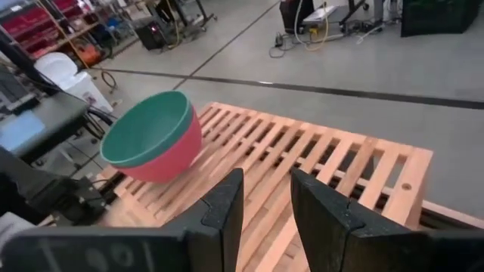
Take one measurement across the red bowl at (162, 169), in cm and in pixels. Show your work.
Real span ≈ 11.0 cm
Edge pixels: (135, 177), (200, 133)
Span in pixels = √((200 − 135)² + (177 − 133)²) = 78 px
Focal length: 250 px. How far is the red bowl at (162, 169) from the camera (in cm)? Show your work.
Distance = focal length × real span / span in pixels = 250 × 11.0 / 78 = 35.3 cm
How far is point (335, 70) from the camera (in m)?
2.10
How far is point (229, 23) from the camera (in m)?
4.07
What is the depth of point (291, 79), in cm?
223.1
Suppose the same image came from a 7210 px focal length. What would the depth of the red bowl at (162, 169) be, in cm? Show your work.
Distance = focal length × real span / span in pixels = 7210 × 11.0 / 78 = 1016.8 cm
